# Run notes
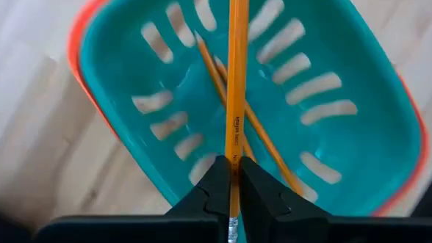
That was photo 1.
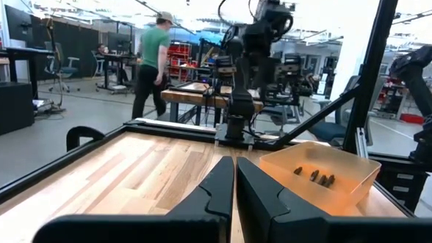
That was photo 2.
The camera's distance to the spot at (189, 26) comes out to 4670 millimeters.
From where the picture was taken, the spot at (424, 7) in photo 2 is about 4196 millimeters away.
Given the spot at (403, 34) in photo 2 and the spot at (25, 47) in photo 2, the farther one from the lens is the spot at (403, 34) in photo 2.
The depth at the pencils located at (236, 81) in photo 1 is 97 millimeters.
